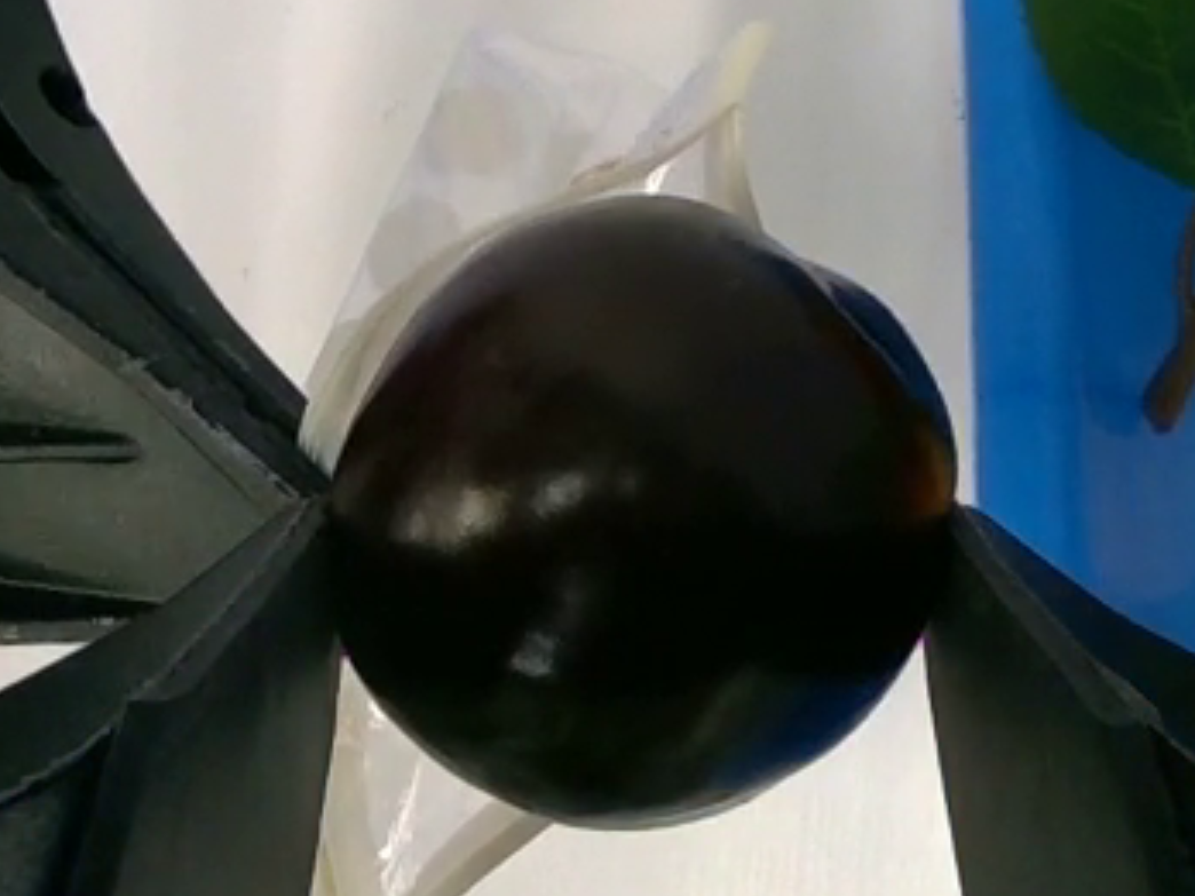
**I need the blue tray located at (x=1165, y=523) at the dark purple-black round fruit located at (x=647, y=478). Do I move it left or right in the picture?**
left

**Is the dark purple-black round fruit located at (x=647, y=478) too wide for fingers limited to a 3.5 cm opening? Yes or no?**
yes

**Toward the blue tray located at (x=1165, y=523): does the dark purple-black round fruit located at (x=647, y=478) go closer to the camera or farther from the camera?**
farther

